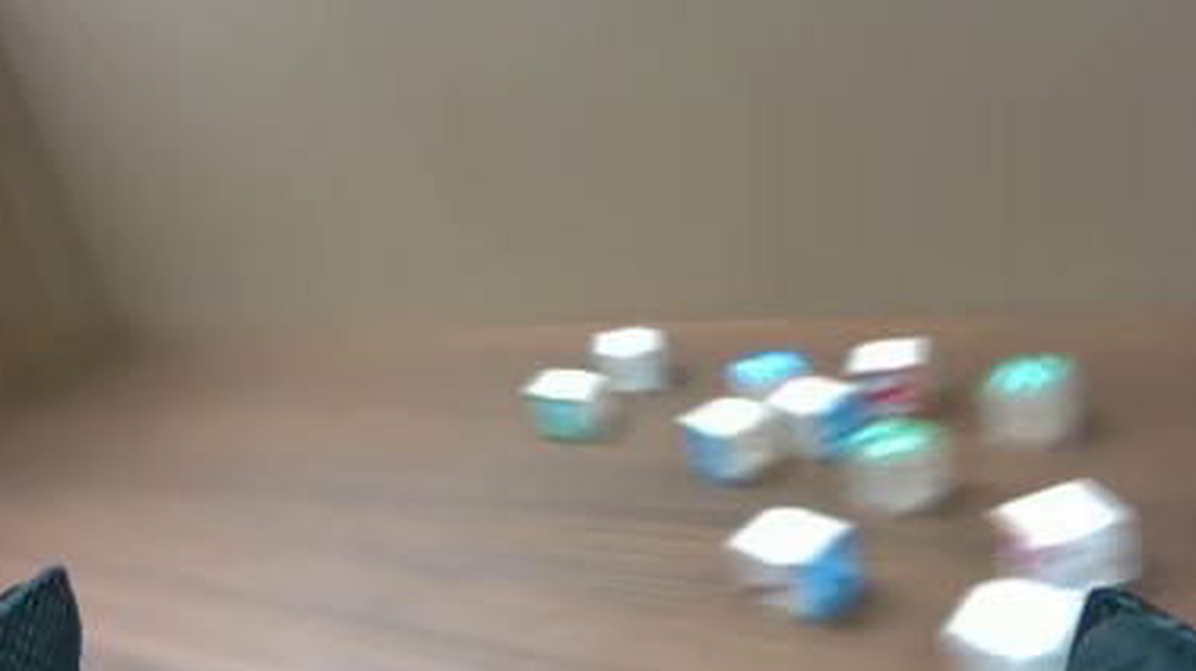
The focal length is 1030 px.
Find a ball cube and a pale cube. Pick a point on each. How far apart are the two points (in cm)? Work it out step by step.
Ball cube: pixel (1010, 628), depth ~ 33.6 cm
Pale cube: pixel (821, 406), depth ~ 50.5 cm
Gap in the image plane ~ 5.4 cm
Depth gap = 50.5 - 33.6 = 16.9 cm
Distance = sqrt(gap in the image plane**2 + depth gap**2) = sqrt(5.4**2 + 16.9**2) = 17.7 cm
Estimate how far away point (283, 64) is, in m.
0.820
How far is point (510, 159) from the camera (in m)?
0.749
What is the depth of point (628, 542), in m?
0.487
